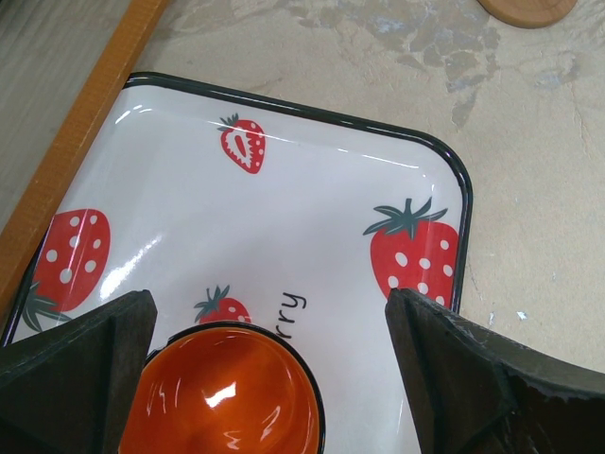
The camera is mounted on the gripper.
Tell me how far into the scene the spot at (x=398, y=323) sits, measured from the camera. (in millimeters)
~145 millimeters
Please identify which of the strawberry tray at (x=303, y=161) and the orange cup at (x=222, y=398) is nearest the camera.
the orange cup
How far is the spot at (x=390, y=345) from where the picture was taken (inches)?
~10.3 inches
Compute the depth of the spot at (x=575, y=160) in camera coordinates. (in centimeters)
~30.3 centimeters
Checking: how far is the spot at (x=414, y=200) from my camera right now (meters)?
~0.282 meters
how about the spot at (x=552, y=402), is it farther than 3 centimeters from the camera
yep
